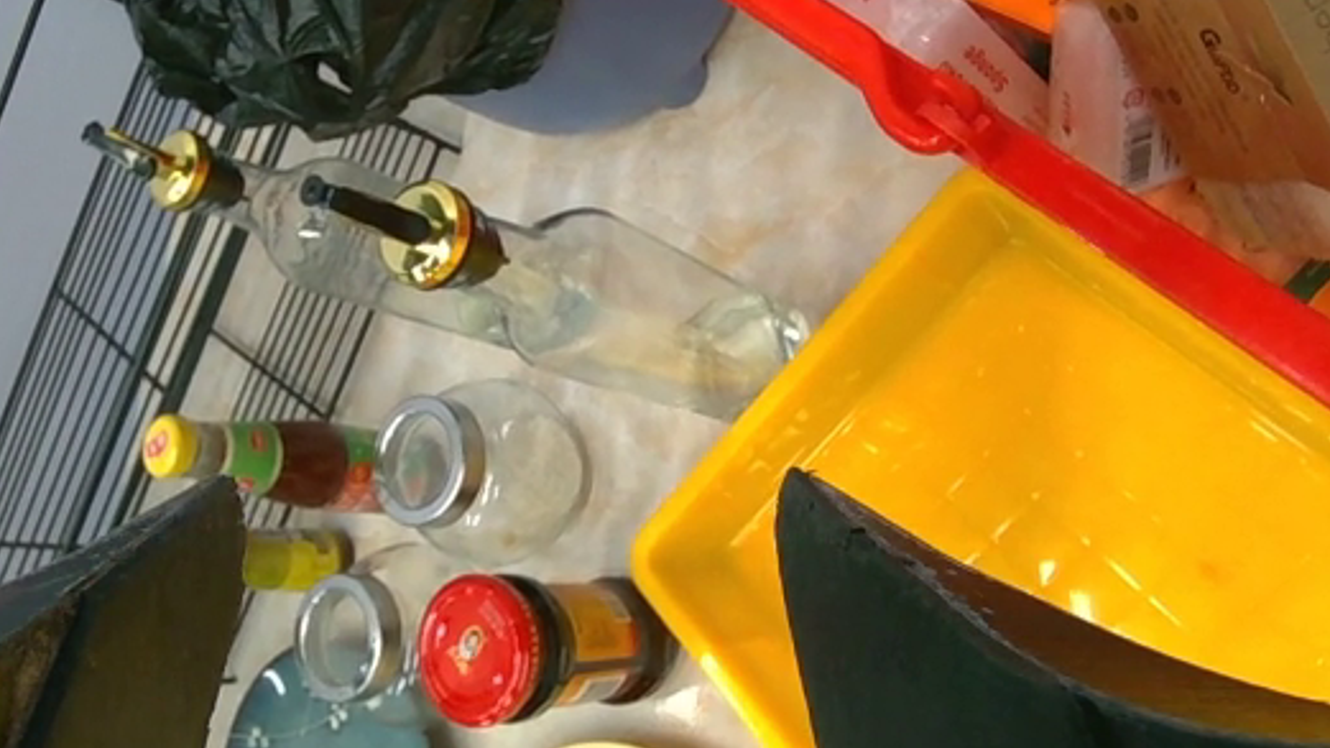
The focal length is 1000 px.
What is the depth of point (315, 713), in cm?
66.9
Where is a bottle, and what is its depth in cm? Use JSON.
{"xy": [603, 305], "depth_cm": 37.5}
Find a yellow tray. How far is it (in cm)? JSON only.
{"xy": [1017, 402], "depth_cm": 44.6}
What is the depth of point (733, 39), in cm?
57.6
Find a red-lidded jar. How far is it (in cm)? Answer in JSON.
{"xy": [514, 644], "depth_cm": 42.8}
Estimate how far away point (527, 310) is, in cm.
36.4
